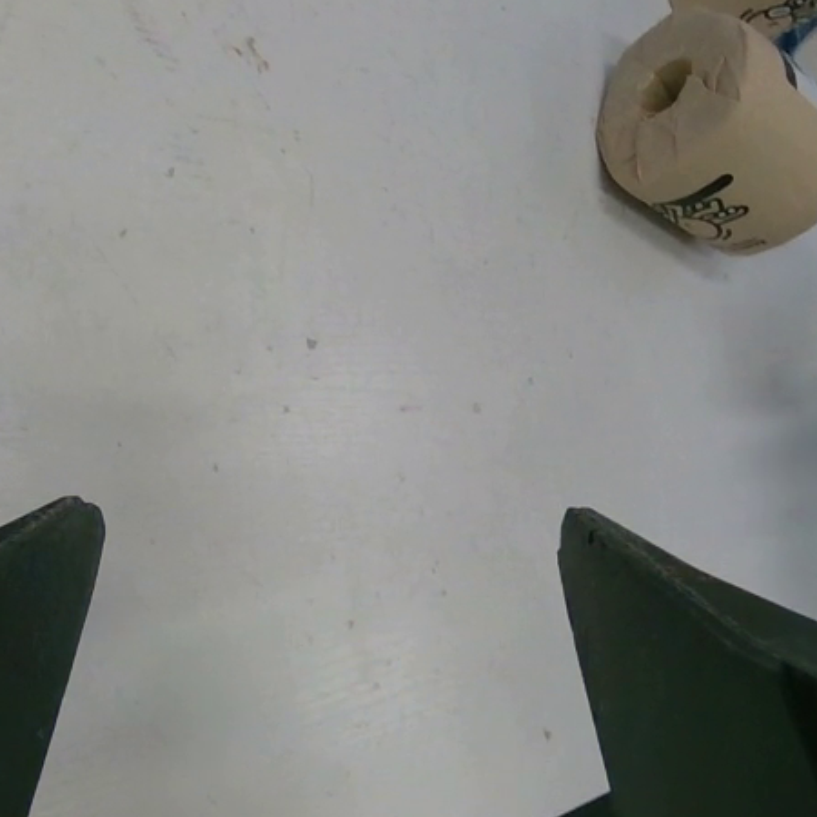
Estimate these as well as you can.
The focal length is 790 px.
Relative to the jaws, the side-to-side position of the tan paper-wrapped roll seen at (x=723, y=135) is 0.19 m to the right.
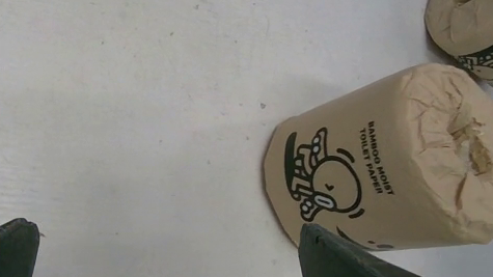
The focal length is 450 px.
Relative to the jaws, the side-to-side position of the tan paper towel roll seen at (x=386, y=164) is 0.11 m to the right.
